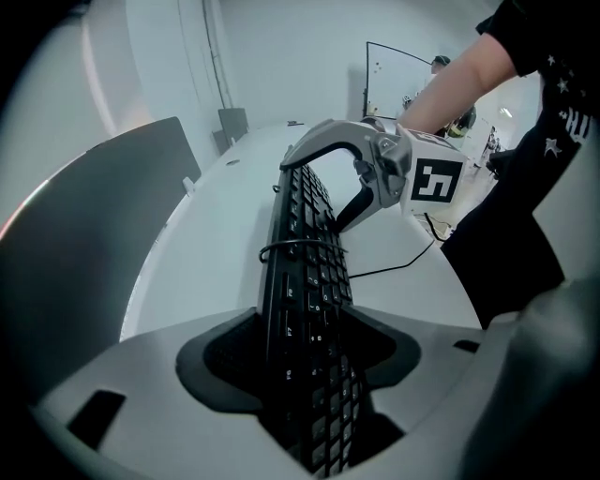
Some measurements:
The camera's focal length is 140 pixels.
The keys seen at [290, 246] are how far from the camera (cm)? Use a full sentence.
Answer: The camera sees the keys seen at [290, 246] at a depth of 11 centimeters.
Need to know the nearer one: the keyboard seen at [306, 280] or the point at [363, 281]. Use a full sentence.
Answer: Of the keyboard seen at [306, 280] and the point at [363, 281], the lower depth value goes to the keyboard seen at [306, 280].
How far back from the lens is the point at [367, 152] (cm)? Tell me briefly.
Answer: The point at [367, 152] sits 13 centimeters from the camera.
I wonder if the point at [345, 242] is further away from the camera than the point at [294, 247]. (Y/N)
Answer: Y.
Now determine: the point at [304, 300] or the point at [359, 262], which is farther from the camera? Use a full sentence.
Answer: Of the point at [304, 300] and the point at [359, 262], the one sitting further away is the point at [359, 262].
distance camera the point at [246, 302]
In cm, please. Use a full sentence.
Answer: The point at [246, 302] has a depth from the camera of 17 centimeters.
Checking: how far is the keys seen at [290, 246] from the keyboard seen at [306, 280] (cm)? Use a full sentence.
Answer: The segment joining the keys seen at [290, 246] and the keyboard seen at [306, 280] has a length of 3 centimeters.
